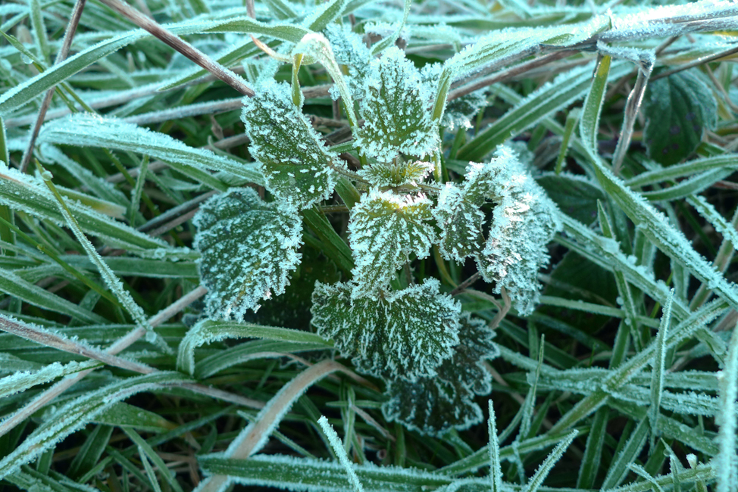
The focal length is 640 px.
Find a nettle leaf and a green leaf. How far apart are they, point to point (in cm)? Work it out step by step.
Nettle leaf: pixel (389, 327), depth ≈ 18.9 cm
Green leaf: pixel (144, 144), depth ≈ 20.2 cm
Difference across the image ≈ 9.5 cm
Depth difference = 20.2 − 18.9 = 1.3 cm
Distance = √(difference across the image² + depth difference²) = √(9.5² + 1.3²) = 9.6 cm
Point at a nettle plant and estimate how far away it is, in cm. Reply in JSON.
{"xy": [379, 225], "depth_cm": 17.1}
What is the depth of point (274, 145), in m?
0.177
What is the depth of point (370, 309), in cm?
19.0
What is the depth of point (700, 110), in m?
0.262
